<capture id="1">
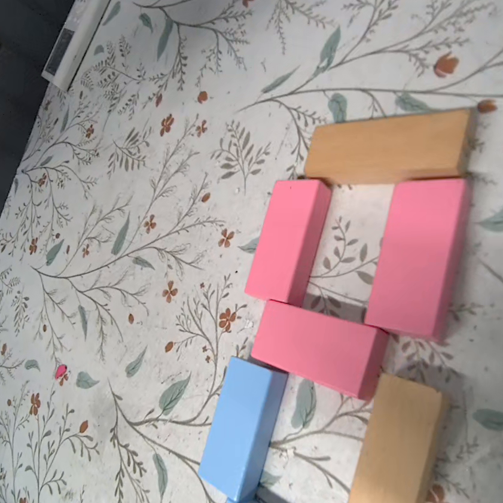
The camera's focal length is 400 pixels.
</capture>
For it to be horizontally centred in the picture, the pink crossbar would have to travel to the left.
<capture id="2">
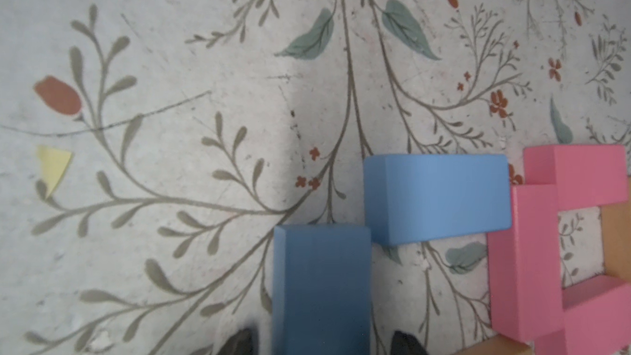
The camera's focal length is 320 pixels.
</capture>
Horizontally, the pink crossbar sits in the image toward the right.
